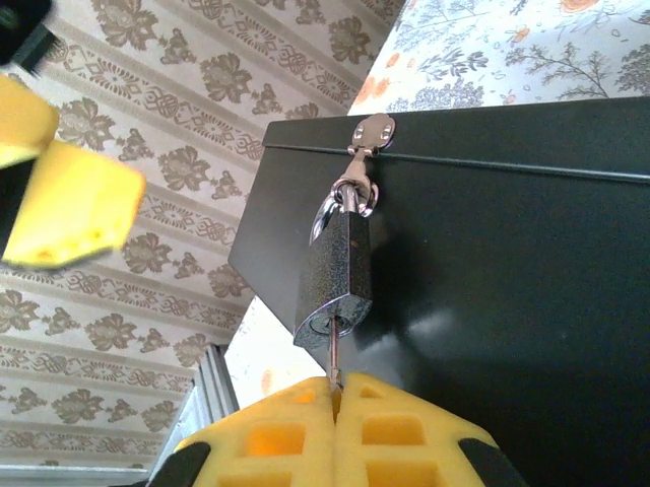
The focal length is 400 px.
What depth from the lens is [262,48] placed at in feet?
1.83

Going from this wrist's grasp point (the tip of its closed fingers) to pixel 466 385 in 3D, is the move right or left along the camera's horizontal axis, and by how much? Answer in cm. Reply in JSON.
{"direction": "right", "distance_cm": 3.0}

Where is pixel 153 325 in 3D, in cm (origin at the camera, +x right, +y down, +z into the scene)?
(-28.2, 13.3, 63.8)

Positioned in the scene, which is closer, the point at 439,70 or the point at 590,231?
the point at 590,231

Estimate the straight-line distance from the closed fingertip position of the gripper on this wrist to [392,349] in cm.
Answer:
2.5

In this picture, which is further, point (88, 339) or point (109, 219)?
point (88, 339)

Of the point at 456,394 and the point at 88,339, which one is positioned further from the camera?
the point at 88,339

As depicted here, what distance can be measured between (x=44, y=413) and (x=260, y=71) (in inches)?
24.59

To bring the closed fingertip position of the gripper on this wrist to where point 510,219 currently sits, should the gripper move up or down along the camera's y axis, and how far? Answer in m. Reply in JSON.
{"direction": "up", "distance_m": 0.041}

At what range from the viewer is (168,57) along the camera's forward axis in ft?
1.69

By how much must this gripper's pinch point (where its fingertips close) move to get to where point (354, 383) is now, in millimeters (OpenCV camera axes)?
(5, -6, -9)

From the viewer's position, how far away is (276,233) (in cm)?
20.1

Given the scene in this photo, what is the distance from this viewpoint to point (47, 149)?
16.5 cm

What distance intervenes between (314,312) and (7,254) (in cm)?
13.5

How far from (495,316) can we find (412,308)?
25 mm

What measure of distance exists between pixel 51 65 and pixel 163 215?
0.739ft

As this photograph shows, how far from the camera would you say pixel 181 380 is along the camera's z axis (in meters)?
0.69

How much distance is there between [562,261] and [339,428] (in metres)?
0.06

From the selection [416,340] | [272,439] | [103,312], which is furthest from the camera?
[103,312]

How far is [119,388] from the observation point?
2.141ft

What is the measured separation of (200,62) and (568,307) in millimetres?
569

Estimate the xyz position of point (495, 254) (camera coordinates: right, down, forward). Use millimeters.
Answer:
(40, 3, 95)

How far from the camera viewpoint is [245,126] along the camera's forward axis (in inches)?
23.12

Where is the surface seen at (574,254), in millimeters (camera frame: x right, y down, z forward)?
(50, 2, 80)

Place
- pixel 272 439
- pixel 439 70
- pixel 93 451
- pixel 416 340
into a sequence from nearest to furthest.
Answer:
pixel 272 439, pixel 416 340, pixel 439 70, pixel 93 451

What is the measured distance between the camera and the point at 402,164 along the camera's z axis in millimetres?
134

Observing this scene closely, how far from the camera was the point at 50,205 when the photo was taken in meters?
0.16
